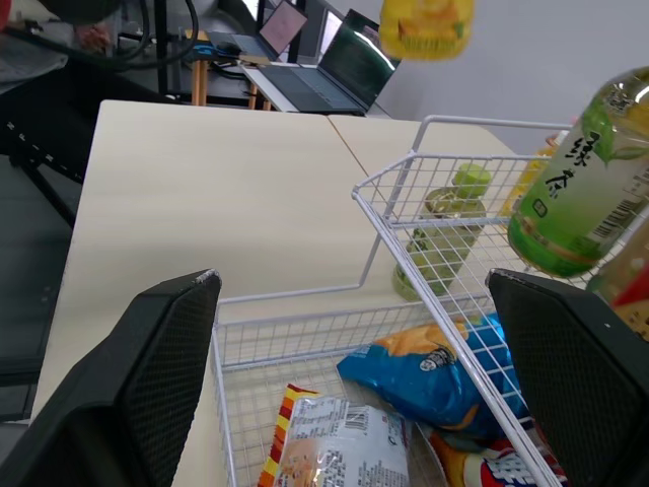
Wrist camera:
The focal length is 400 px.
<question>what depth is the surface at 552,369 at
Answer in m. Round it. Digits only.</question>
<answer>0.08</answer>
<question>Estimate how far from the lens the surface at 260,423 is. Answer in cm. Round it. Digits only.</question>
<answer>30</answer>
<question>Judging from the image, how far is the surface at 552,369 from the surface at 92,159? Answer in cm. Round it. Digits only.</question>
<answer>59</answer>
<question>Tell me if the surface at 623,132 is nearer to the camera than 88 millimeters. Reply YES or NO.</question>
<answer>NO</answer>
